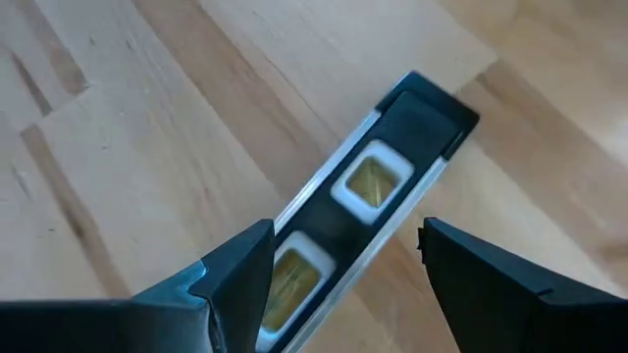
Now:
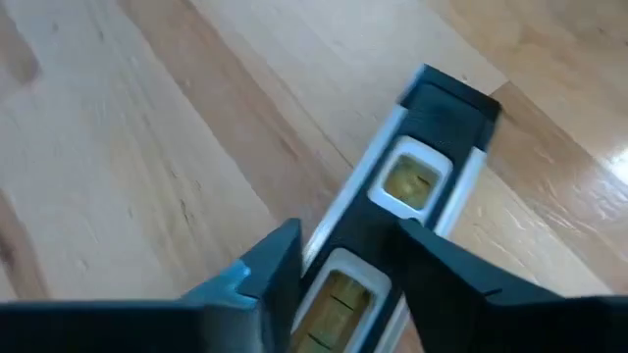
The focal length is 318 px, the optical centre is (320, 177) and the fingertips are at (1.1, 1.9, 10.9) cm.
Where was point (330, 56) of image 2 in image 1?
[328, 53]
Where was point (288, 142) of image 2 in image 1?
[289, 128]
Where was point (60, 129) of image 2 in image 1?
[106, 131]
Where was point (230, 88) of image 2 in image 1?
[238, 84]
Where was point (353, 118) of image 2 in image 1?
[348, 105]
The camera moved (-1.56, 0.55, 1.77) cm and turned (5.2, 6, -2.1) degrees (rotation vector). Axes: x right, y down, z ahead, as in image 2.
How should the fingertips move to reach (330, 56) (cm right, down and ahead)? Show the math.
Same point in image 1: (328, 53)
Lens distortion: small
With the camera's turn undone = (328, 53) rotated by (-5.2, -6, 2.1) degrees = (299, 85)
Shift in x = 299 - 330 = -31 px
Pixels from centre = 299 - 320 = -21 px
Depth = (focal length * move right - pixels from centre * move ahead) / shift = (318 * (-1.56) - (-21) * 1.77) / (-31) = (-496.08 - (-37.17)) / (-31) = -458.91 / (-31) = 14.8 cm
Right of the camera = (x - centre x) * depth / focal length = (330 - 320) * 14.8 / 318 = 0.5 cm
Down from the camera = (y - centre y) * depth / focal length = (56 - 177) * 14.8 / 318 = -5.6 cm
Offset = (right, down, depth) - fingertips = (0.5, -5.6, 14.8) - (1.1, 1.9, 10.9) = (-0.6, -7.5, 3.9) cm
Would the fingertips close on that exact spot? no
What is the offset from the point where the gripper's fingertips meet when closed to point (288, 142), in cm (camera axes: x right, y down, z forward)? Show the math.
Same point in image 1: (289, 128)
Lens distortion: small
With the camera's turn undone = (289, 128) rotated by (-5.2, -6, 2.1) degrees = (257, 155)
Shift in x = 257 - 288 = -31 px
Pixels from centre = 257 - 320 = -63 px
Depth = (focal length * move right - pixels from centre * move ahead) / shift = (318 * (-1.56) - (-63) * 1.77) / (-31) = (-496.08 - (-111.51)) / (-31) = -384.57 / (-31) = 12.4 cm
Right of the camera = (x - centre x) * depth / focal length = (288 - 320) * 12.4 / 318 = -1.2 cm
Down from the camera = (y - centre y) * depth / focal length = (142 - 177) * 12.4 / 318 = -1.4 cm
Offset = (right, down, depth) - fingertips = (-1.2, -1.4, 12.4) - (1.1, 1.9, 10.9) = (-2.3, -3.3, 1.5) cm
Would the fingertips close on that exact spot? no
